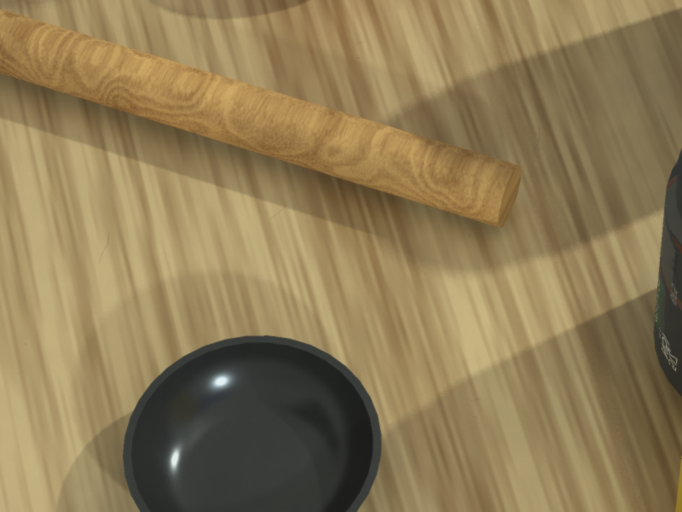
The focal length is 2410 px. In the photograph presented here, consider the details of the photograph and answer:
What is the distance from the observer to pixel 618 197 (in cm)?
92.7

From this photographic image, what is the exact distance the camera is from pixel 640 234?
91.7 cm

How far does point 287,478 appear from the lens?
2.833ft

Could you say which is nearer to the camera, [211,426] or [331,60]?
[211,426]

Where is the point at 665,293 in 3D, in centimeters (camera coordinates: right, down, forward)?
(11.3, 1.3, 83.9)

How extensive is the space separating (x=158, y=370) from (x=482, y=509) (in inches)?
5.25

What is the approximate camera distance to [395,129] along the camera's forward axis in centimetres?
92.3

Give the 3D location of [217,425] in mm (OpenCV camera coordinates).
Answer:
(-45, 62, 877)

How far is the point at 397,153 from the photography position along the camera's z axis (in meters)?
0.914

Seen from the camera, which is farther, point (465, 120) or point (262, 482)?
point (465, 120)

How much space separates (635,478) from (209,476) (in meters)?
0.153

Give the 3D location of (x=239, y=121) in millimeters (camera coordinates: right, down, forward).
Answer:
(-39, -52, 931)

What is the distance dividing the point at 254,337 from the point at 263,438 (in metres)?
0.037

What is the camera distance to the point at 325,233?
926 mm

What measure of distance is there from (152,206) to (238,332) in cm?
6.9

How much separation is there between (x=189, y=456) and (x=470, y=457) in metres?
0.101

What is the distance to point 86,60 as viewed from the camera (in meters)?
0.949

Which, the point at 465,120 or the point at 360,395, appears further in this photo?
the point at 465,120

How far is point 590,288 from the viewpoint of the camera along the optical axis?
2.968 feet

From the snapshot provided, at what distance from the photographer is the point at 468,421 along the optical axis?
876mm

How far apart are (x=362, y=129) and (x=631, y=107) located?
0.111m
